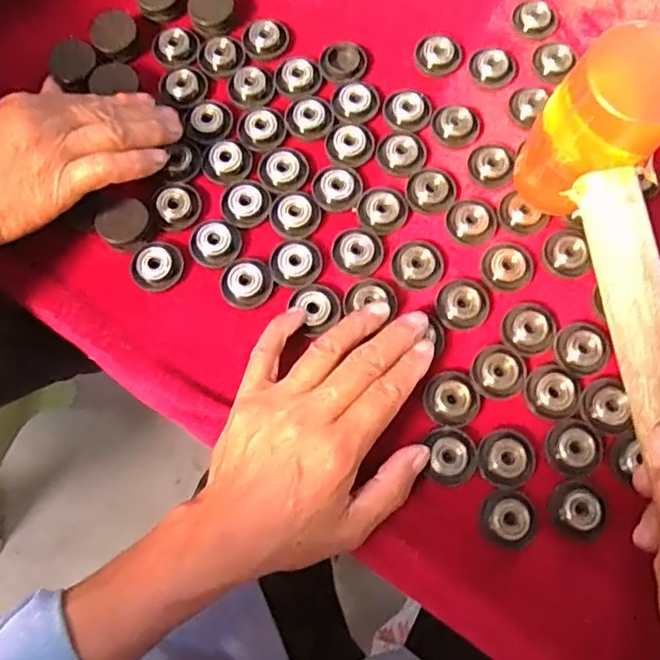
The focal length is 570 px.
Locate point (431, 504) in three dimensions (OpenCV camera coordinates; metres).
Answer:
(0.058, 0.100, 0.327)

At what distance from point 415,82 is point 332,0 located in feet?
0.31

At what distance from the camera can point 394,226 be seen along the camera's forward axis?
380mm

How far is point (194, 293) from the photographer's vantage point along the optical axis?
36.7 cm

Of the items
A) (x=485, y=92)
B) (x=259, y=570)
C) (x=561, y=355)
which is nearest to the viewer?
(x=259, y=570)

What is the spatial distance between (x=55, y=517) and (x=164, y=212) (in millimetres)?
933

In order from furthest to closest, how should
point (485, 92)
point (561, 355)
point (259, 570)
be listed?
point (485, 92) > point (561, 355) > point (259, 570)

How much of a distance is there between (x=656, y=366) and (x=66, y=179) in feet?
1.05

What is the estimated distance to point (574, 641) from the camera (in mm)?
312

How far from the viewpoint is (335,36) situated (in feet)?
1.40

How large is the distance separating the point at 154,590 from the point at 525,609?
0.662 ft

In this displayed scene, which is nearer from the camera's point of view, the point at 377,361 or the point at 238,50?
the point at 377,361

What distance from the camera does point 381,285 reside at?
0.36 meters

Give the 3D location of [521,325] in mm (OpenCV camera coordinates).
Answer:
(118, -3, 354)

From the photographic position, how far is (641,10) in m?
0.43

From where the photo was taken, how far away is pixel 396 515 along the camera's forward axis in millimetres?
325

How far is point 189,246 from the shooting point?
14.62 inches

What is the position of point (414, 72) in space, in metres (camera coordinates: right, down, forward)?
(0.061, -0.186, 0.415)

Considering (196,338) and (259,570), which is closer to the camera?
(259,570)

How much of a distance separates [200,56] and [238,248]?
154 mm

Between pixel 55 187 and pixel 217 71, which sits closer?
pixel 55 187

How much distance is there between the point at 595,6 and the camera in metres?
0.43

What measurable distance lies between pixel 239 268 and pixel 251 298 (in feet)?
0.07
